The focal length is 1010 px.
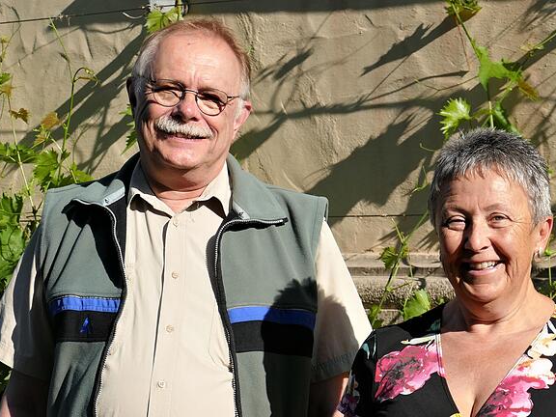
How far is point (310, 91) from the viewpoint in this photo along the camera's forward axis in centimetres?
434

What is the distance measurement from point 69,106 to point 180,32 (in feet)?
7.09

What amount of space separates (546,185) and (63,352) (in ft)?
4.22

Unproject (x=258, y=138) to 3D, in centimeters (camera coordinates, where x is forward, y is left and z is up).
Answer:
(446, 9, 31)

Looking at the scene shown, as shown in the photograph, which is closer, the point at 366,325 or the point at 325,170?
the point at 366,325

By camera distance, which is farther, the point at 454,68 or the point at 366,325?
the point at 454,68

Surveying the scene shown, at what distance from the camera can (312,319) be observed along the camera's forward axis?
273cm

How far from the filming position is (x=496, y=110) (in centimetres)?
392

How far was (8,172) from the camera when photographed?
494cm

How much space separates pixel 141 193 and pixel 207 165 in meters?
0.20

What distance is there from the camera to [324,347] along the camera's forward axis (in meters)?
2.80

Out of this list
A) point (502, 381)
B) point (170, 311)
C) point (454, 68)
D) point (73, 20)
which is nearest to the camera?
point (502, 381)

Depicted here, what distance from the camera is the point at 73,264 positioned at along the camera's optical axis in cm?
268

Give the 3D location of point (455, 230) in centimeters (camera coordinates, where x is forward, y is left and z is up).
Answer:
(225, -39, -5)

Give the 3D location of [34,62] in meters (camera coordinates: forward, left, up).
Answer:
(4.90, 1.18, 0.71)

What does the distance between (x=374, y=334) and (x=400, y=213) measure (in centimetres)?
184

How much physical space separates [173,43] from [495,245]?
1.07 m

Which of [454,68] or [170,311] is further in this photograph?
[454,68]

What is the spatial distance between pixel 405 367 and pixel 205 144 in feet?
2.71

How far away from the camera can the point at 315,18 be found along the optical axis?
4.31m

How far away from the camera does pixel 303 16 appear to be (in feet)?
14.2

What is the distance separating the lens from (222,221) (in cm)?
275

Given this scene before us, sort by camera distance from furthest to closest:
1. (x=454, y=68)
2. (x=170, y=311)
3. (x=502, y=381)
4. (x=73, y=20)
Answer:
(x=73, y=20) > (x=454, y=68) > (x=170, y=311) > (x=502, y=381)
